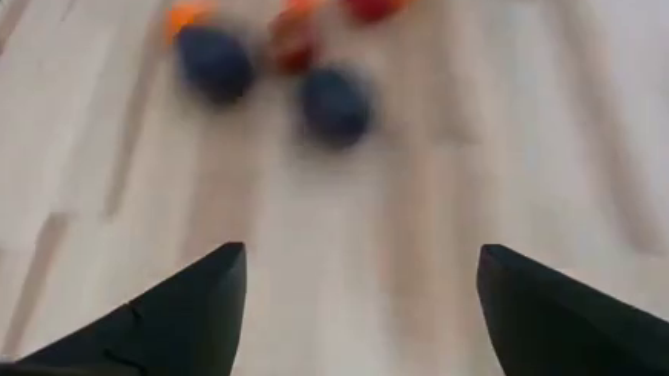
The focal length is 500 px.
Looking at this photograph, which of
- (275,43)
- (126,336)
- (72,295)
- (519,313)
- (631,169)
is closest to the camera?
(126,336)

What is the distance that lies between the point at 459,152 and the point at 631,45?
243mm

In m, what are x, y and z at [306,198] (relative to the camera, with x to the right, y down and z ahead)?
(-0.020, 0.007, 0.349)

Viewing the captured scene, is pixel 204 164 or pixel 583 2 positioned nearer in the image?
pixel 204 164

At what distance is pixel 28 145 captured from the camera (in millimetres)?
337

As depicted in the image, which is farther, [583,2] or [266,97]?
[583,2]

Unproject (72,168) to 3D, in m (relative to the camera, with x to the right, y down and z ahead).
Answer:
(-0.179, -0.014, 0.334)

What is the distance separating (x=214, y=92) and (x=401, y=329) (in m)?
0.20

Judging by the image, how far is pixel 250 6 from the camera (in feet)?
1.45

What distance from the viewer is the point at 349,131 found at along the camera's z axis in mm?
338

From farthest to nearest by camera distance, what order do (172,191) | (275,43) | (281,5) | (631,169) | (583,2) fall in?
(583,2), (281,5), (631,169), (275,43), (172,191)

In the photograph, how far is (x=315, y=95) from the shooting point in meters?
0.33

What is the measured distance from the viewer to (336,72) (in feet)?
1.12

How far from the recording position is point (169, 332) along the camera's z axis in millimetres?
66

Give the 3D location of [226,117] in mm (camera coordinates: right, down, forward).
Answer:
(-82, -53, 375)

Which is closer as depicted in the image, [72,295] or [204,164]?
[72,295]

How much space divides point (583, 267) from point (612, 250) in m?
0.03

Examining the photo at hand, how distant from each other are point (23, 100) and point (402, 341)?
0.32 metres

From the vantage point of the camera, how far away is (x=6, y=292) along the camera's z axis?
28.7cm

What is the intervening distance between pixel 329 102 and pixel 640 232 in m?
0.25

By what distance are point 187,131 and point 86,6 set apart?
15.9cm

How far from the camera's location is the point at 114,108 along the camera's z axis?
14.33 inches

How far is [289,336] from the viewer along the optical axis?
0.983 ft
